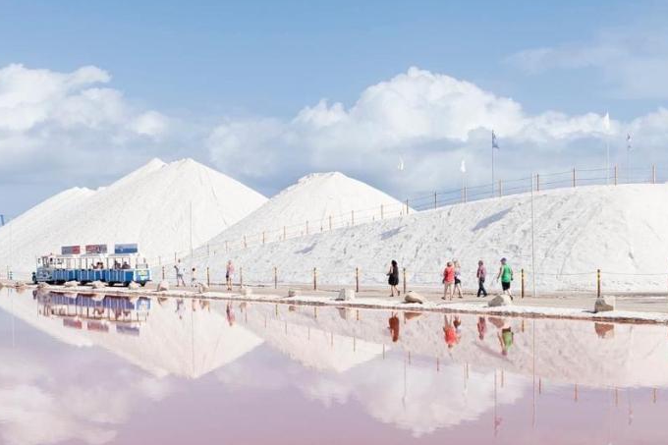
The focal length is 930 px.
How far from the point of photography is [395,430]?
1133 cm

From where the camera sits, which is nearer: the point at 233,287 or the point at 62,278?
the point at 233,287

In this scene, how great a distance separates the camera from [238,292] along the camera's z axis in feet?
161

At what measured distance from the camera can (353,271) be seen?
2313 inches

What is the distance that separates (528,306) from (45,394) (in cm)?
1960

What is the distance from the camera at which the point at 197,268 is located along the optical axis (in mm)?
77008

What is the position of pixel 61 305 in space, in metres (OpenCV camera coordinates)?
(-12.62, 3.89, 44.55)

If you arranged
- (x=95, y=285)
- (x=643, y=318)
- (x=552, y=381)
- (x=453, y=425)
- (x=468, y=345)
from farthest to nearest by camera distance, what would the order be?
(x=95, y=285) → (x=643, y=318) → (x=468, y=345) → (x=552, y=381) → (x=453, y=425)

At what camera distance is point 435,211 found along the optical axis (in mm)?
62450

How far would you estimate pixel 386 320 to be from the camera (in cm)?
2867

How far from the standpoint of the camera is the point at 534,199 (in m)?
56.8

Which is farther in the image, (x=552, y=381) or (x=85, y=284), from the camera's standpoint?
(x=85, y=284)

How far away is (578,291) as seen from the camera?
43.4 metres

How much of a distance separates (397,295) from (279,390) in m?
26.6

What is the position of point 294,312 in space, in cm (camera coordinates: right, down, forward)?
(-141, 325, 3357)

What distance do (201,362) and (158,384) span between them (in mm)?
2972

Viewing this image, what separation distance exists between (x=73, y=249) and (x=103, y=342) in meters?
43.5

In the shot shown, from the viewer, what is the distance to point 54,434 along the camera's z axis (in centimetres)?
1170

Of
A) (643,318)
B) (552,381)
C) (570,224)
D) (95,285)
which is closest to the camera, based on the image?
(552,381)

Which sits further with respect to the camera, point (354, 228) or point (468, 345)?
point (354, 228)

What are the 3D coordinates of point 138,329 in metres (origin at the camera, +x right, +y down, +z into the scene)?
(-5.82, 3.22, 28.37)

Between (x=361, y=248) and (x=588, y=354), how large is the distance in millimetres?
43595

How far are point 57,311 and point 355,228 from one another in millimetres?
30865
